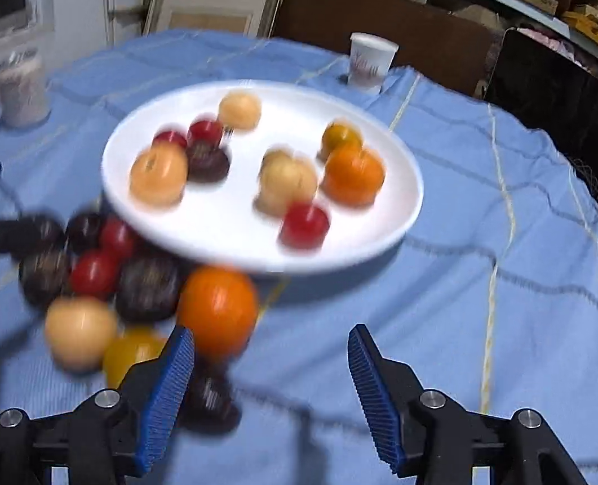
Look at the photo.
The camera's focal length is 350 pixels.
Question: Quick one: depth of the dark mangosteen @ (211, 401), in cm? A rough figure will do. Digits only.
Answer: 14

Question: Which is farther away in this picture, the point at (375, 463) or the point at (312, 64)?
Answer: point at (312, 64)

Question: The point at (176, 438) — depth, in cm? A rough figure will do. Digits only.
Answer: 14

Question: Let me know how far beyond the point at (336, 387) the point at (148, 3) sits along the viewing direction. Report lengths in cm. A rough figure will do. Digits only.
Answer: 109

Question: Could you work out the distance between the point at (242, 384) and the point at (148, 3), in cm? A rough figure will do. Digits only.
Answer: 178

